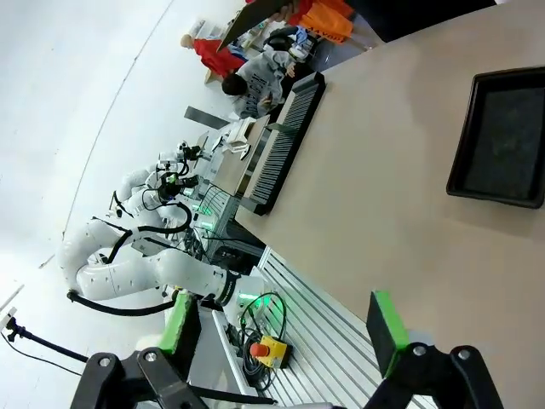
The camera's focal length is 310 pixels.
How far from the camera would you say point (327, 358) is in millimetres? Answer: 663 mm.
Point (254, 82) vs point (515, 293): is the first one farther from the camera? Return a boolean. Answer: True
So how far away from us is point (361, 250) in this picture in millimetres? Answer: 496 mm.
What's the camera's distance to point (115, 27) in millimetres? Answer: 4061 mm.
